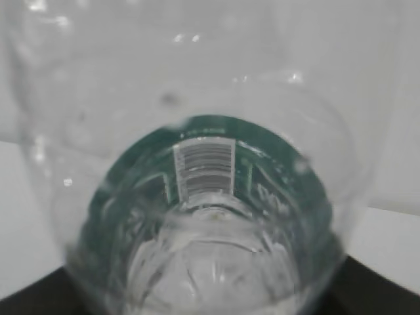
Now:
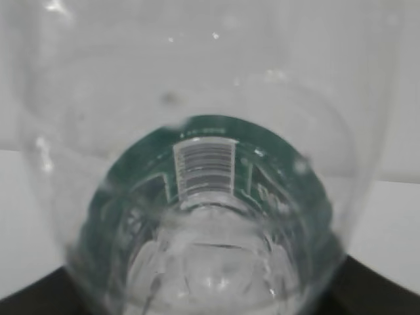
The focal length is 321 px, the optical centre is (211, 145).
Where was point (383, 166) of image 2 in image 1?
out of view
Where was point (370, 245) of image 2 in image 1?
out of view
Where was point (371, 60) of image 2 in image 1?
out of view
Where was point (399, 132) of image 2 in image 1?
out of view
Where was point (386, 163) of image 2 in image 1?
out of view
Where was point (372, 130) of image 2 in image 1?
out of view
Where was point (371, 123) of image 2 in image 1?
out of view
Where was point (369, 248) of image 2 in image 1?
out of view
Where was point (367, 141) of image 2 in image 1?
out of view
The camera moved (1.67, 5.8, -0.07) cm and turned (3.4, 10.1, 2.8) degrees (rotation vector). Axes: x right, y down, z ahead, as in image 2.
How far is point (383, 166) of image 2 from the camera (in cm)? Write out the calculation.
Match in image 1: out of view, so can't triangulate
Estimated depth ≈ 44.3 cm
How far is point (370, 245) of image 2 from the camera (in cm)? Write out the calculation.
Match in image 1: out of view, so can't triangulate
Estimated depth ≈ 33.4 cm
